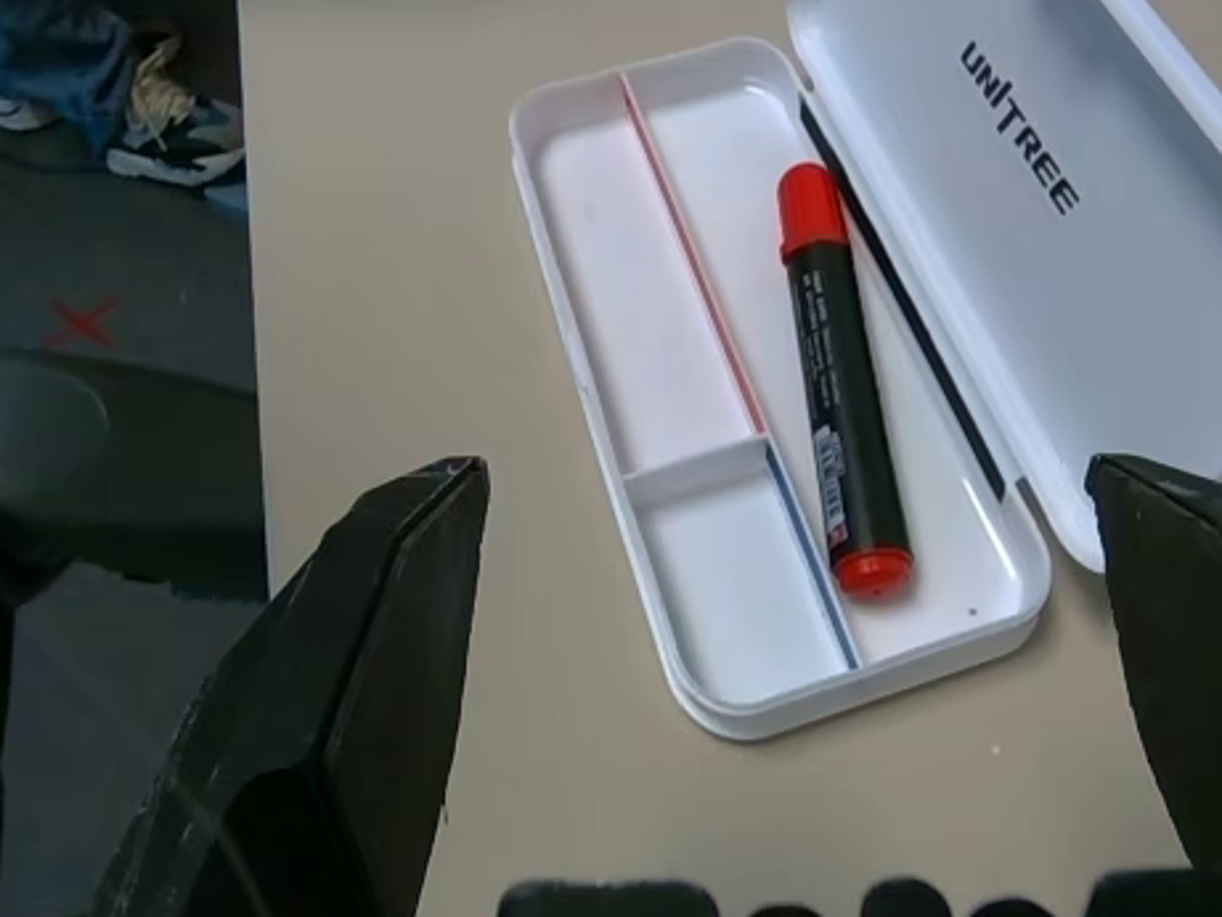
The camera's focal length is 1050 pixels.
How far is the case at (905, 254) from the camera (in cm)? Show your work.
Real size ≈ 14.8 cm
Edges: (611, 495), (1172, 38)
Apparent size = √((1172 − 611)² + (495 − 38)²) = 724 px
Distance from the camera = focal length × real size ÷ apparent size = 1050 × 14.8 ÷ 724 = 21.5 cm
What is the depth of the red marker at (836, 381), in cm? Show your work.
Real size ≈ 1.6 cm
Edges: (806, 388), (874, 374)
Apparent size = √((874 − 806)² + (388 − 374)²) = 69 px
Distance from the camera = focal length × real size ÷ apparent size = 1050 × 1.6 ÷ 69 = 24.3 cm
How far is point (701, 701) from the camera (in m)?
0.218
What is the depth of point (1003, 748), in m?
0.217
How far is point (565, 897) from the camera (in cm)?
6.2
